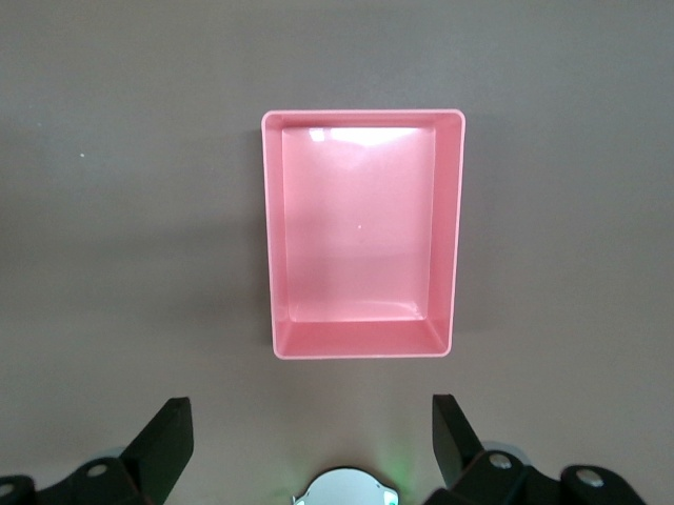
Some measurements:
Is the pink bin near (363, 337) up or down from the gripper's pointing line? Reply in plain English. In the gripper frame, pointing straight at the pink bin near (363, 337) requires the gripper to move down.
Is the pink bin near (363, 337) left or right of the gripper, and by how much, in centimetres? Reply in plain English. The off-center distance of the pink bin near (363, 337) from the gripper centerline is 5.1 centimetres to the right.
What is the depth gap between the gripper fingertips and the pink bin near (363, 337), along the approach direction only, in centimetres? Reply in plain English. In the gripper's forward direction, the gap from the tips to the pink bin near (363, 337) measures 42.8 centimetres.
